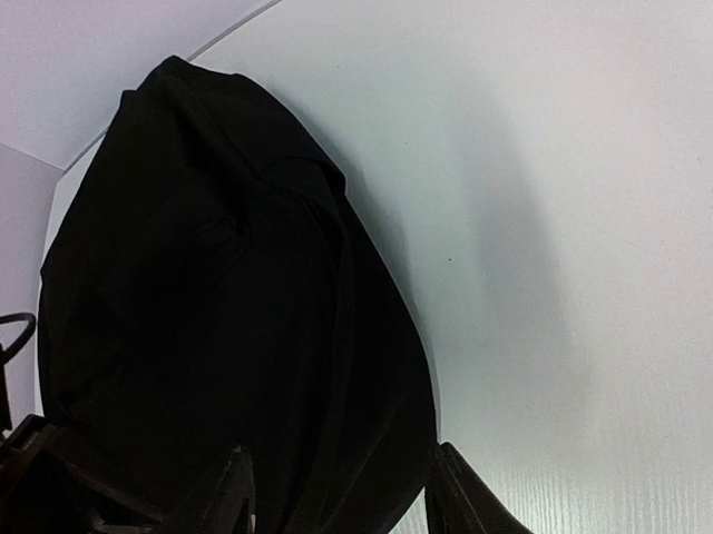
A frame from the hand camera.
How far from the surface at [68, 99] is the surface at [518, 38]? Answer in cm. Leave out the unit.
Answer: 71
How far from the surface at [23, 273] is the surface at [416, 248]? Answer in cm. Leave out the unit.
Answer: 77
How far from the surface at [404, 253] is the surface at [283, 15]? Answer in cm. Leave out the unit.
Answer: 35
